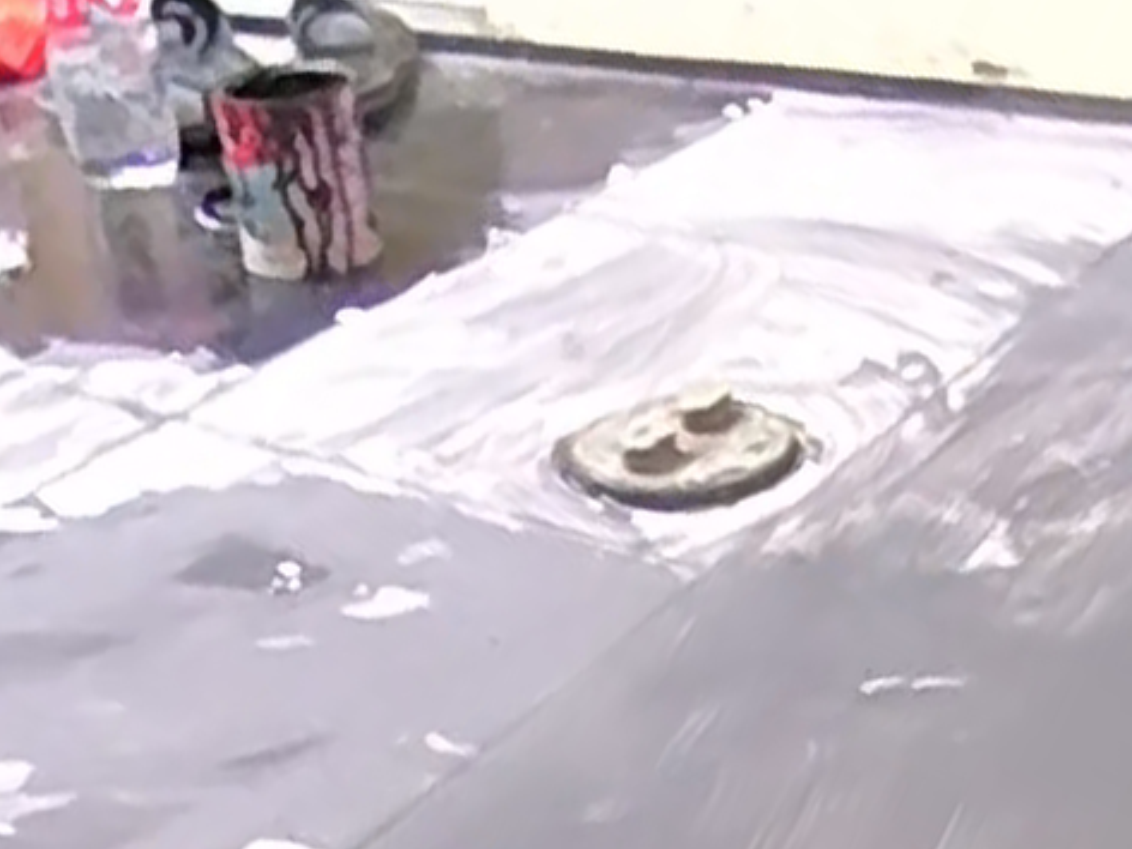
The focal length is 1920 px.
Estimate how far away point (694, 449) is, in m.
1.091
